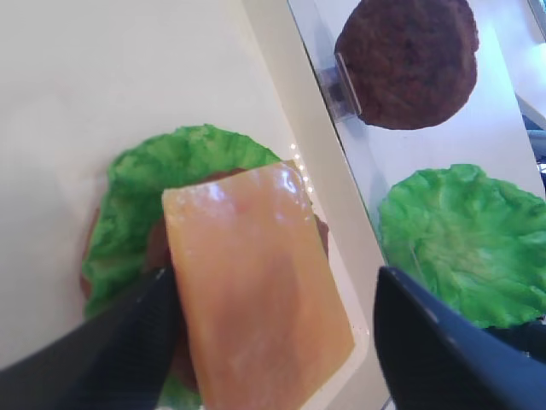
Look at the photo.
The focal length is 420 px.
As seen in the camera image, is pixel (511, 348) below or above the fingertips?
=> Below
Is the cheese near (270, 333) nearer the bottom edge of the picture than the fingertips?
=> Yes
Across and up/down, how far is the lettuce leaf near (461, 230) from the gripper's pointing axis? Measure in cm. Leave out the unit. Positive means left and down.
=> -12.3, 5.7
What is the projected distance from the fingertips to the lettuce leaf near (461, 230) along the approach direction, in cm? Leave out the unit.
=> 14.2
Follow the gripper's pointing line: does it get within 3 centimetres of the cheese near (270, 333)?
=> Yes
